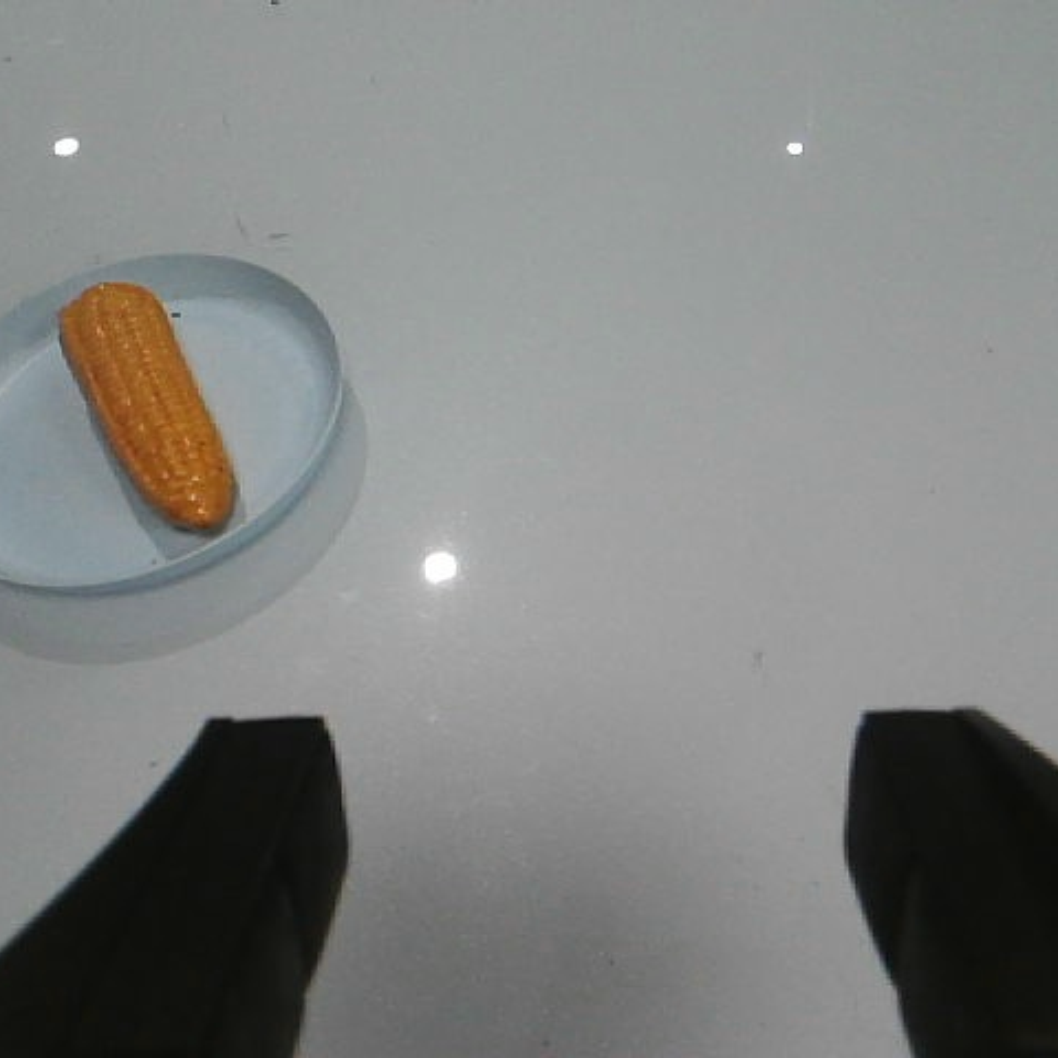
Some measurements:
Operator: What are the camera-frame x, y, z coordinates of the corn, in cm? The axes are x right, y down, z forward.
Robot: (-18.5, -6.3, 45.4)
